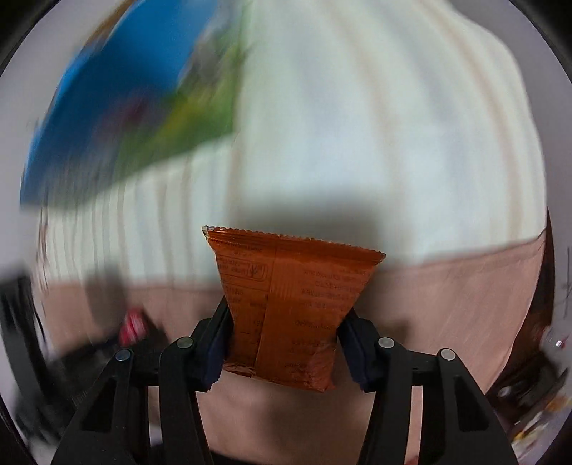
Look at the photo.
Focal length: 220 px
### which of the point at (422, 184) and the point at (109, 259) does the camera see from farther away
The point at (109, 259).

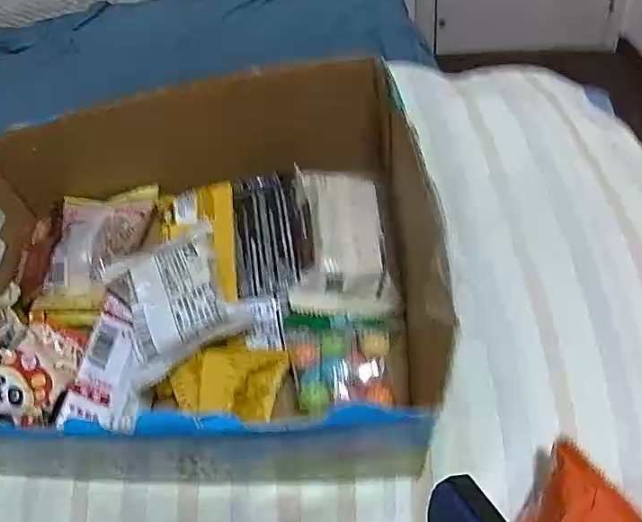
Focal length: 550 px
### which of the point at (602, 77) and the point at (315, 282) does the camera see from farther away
The point at (602, 77).

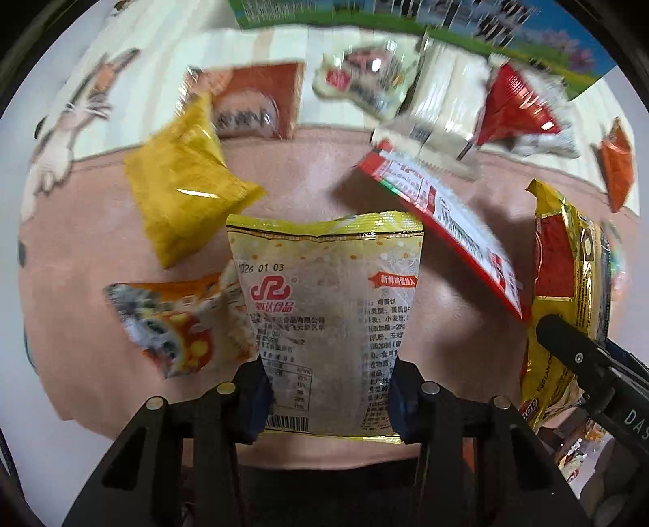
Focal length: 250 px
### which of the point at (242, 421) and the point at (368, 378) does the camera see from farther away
The point at (368, 378).

